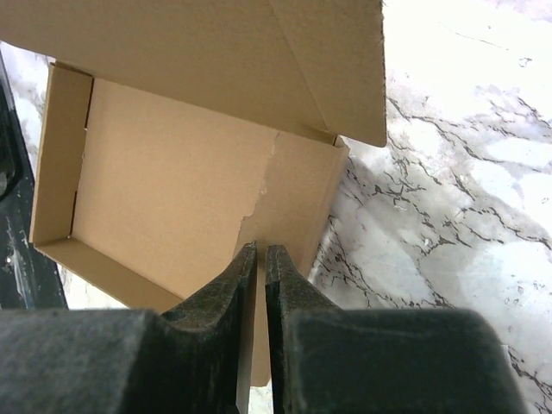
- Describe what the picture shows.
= A dark gripper is held over an open, empty-looking brown cardboard box on a white marble-patterned surface.
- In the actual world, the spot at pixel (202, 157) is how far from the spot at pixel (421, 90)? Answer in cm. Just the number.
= 13.3
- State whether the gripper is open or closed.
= Closed or nearly closed
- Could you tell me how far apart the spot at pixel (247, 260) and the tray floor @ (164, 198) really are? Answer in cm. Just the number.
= 13.5
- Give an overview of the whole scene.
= An open brown cardboard box with its flap raised sits on a white surface with dark marble-like veins. A black gripper reaches in from the bottom of the view, and something dark lies at the left edge. Nothing is visible inside the part of the box in view.
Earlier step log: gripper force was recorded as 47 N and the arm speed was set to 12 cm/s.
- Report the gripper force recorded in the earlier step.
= The recorded gripper force was 47 N.
